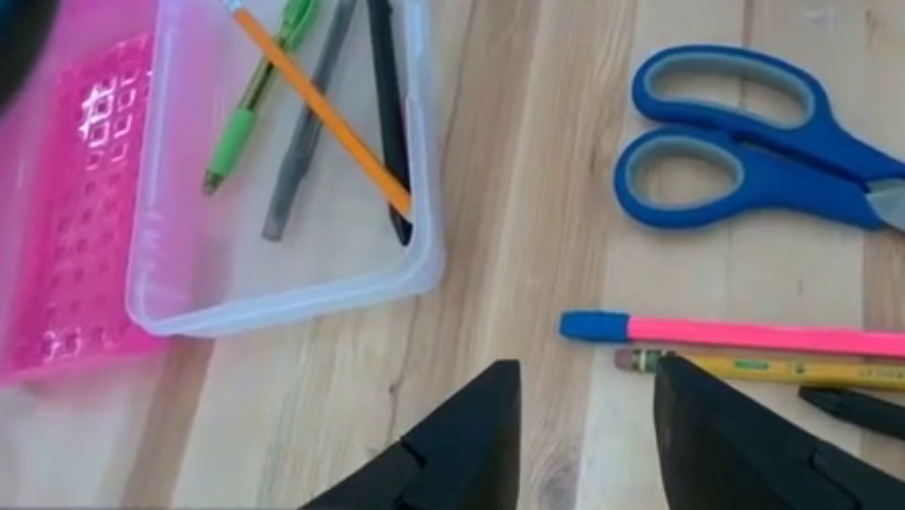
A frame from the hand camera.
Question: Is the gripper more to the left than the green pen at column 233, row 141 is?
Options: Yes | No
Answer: No

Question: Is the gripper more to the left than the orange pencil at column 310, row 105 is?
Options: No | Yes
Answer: No

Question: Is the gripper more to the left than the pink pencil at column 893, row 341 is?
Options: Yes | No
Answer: Yes

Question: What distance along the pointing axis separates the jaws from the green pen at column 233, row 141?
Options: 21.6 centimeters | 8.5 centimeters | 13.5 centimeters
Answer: 21.6 centimeters

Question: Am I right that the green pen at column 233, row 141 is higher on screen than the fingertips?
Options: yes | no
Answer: yes

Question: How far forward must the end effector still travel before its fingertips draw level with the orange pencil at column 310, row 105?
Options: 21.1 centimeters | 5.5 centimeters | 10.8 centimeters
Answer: 21.1 centimeters

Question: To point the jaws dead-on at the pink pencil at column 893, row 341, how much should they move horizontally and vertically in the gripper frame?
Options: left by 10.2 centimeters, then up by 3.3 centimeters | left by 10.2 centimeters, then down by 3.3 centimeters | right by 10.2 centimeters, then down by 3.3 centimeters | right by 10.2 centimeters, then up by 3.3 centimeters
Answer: right by 10.2 centimeters, then down by 3.3 centimeters

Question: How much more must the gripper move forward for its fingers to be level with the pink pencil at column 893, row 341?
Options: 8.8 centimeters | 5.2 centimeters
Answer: 8.8 centimeters

